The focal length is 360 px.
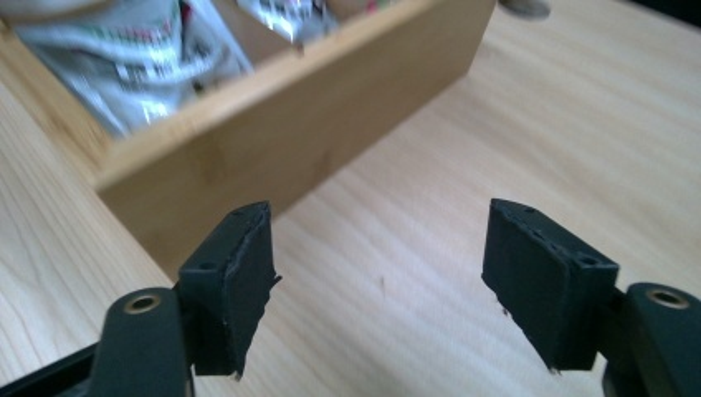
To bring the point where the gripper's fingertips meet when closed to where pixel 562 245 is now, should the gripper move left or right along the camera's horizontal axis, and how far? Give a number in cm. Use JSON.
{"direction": "right", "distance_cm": 3.4}

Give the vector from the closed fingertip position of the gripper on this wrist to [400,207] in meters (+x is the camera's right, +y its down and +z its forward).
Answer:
(0.017, -0.002, 0.072)

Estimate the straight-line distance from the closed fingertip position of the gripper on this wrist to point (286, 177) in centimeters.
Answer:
6.1

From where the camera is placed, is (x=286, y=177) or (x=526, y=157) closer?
(x=286, y=177)

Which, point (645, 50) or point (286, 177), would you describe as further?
point (645, 50)

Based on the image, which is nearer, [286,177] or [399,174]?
[286,177]

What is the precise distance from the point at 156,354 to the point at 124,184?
0.06m

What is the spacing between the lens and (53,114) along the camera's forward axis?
10.3cm

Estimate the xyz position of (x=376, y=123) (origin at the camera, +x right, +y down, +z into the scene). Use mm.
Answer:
(14, -40, 193)

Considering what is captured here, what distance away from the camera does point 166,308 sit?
6.1 cm

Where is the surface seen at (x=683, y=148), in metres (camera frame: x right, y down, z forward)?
(0.214, -0.032, 0.229)

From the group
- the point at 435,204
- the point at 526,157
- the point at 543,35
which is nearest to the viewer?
the point at 435,204

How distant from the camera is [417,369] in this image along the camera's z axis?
142 mm

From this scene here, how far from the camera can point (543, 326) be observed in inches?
2.90

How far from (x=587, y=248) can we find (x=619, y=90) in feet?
0.84

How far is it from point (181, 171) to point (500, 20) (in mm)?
298

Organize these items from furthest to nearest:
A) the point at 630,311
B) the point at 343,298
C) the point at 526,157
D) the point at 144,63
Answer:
the point at 526,157
the point at 343,298
the point at 144,63
the point at 630,311

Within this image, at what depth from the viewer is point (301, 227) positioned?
0.568 ft

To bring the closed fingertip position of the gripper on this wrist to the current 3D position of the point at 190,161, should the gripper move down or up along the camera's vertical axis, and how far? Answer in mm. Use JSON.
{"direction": "up", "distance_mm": 18}

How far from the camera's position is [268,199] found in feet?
0.52

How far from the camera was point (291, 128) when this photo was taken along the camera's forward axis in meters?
0.14

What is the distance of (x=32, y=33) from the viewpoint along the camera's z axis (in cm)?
12.2

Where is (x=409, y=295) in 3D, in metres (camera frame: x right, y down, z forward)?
(0.026, 0.043, 0.159)

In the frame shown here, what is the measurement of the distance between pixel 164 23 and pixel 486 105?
190 mm

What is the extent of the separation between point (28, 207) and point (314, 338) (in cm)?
14.8

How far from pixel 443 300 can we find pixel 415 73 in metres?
0.12

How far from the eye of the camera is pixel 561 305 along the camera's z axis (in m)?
0.07
